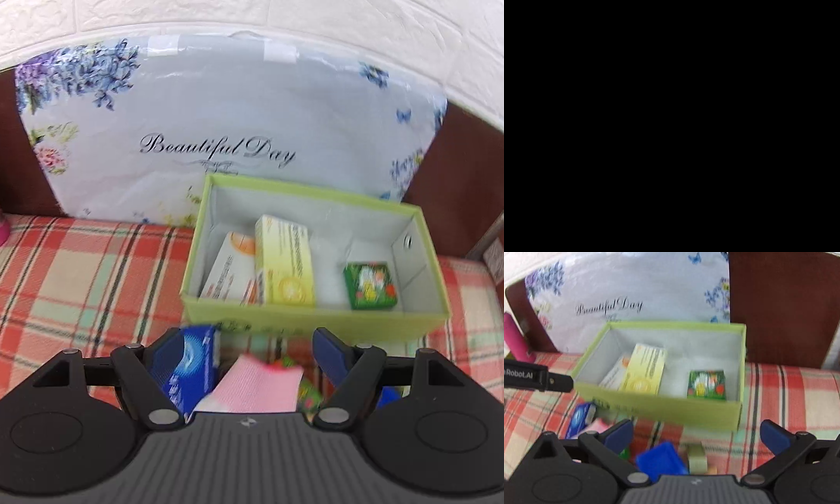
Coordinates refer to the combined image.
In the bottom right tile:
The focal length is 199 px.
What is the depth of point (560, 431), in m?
0.316
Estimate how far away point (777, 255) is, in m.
0.237
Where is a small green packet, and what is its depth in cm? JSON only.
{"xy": [707, 385], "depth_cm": 33.7}
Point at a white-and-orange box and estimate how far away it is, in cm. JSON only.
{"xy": [614, 373], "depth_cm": 37.6}
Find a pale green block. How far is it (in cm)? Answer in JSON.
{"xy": [696, 457], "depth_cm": 23.0}
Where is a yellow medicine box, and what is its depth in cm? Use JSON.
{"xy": [645, 373], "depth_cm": 35.2}
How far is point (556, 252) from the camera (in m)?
0.281
